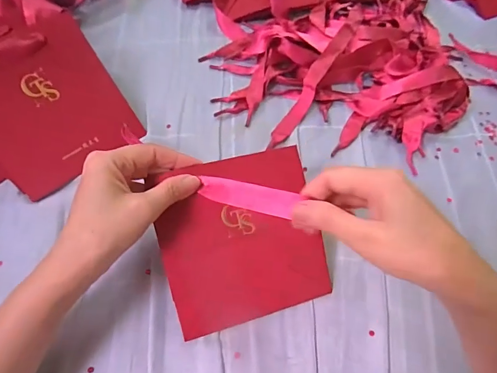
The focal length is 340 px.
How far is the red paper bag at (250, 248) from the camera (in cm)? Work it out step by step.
Endpoints: (216, 161), (261, 317)
Real size ≈ 13.8 cm
Apparent size = √((261 − 216)² + (317 − 161)²) = 162 px
Distance from the camera = focal length × real size ÷ apparent size = 340 × 13.8 ÷ 162 = 29.0 cm
